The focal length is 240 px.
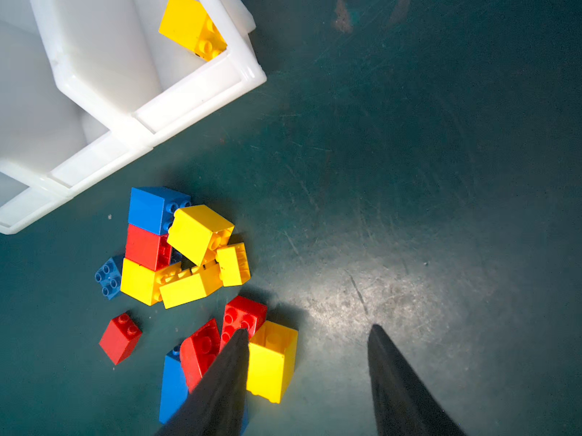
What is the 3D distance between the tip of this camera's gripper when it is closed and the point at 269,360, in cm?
12.0

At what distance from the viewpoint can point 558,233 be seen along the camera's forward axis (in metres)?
0.148

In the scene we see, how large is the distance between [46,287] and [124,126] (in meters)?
0.278

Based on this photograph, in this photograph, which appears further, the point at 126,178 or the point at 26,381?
the point at 26,381

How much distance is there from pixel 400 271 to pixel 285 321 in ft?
0.353

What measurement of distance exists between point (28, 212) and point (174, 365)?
223mm

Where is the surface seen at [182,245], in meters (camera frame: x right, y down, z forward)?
(-0.092, 0.021, 0.216)

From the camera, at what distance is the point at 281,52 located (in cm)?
19.6

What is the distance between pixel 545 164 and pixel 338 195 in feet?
0.436

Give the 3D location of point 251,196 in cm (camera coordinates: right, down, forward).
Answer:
(-3.5, -1.9, 22.1)

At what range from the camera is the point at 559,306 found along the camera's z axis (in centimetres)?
15.3

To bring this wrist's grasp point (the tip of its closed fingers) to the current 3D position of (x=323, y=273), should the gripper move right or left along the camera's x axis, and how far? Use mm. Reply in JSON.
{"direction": "right", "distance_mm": 24}

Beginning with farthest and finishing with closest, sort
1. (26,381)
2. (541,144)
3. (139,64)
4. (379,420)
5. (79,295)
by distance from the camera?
(26,381)
(79,295)
(139,64)
(541,144)
(379,420)

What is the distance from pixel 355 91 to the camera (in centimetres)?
18.0

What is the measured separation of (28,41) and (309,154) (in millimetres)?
314

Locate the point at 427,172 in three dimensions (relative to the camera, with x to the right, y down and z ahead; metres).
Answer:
(0.098, -0.031, 0.170)

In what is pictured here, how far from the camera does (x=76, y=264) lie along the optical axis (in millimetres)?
315

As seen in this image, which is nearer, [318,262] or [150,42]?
[318,262]

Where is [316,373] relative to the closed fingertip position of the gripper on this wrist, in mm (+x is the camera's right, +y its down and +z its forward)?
(19, 81, 123)

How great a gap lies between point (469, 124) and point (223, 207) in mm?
204

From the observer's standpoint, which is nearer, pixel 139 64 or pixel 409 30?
pixel 409 30

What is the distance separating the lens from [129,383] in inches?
11.98

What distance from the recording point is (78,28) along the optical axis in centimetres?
17.4

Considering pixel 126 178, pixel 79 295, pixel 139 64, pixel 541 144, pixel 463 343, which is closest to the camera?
pixel 541 144

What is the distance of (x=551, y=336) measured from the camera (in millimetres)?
156

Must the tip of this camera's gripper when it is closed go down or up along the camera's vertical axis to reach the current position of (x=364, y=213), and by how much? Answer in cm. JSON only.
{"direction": "up", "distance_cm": 4.9}

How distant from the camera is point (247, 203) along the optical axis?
0.733 ft
